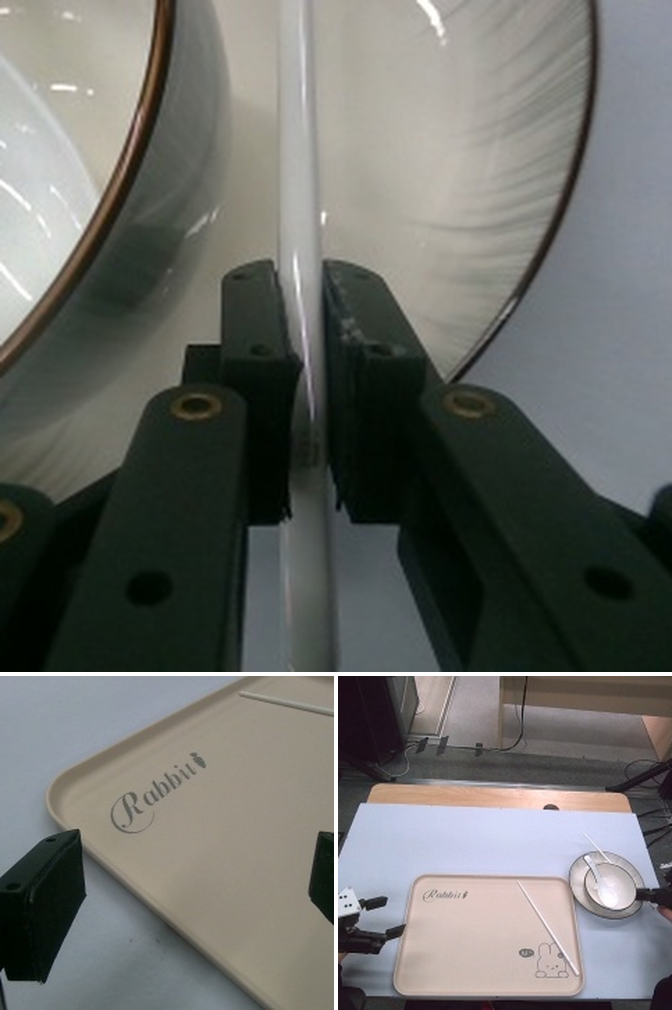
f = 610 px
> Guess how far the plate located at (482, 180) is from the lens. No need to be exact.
The depth is 12 centimetres.
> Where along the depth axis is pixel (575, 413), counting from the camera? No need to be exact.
Pixel (575, 413) sits about 12 centimetres away.
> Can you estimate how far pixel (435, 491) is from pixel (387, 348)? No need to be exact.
2 centimetres
